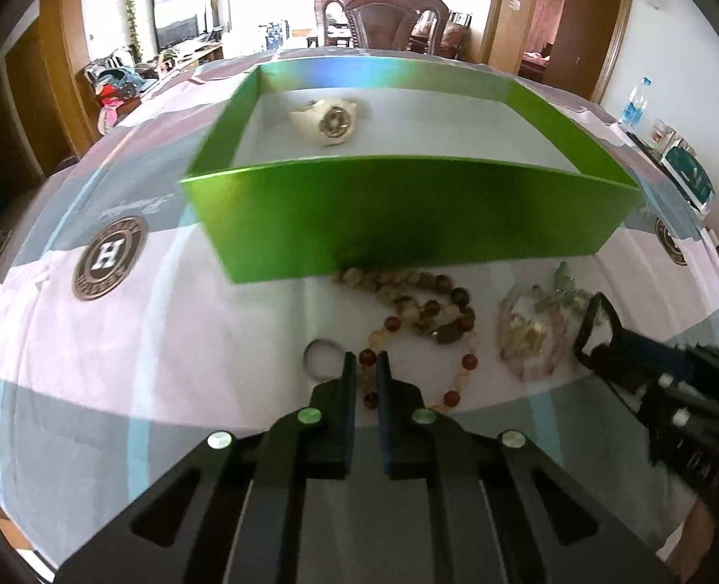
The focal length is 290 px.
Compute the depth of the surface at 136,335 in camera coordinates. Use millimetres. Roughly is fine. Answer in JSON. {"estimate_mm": 131}
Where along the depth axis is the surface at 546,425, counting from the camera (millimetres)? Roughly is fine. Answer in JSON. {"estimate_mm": 116}
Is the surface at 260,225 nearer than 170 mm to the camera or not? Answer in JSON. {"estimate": true}
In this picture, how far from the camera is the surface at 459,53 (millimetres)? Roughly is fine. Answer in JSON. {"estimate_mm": 1752}
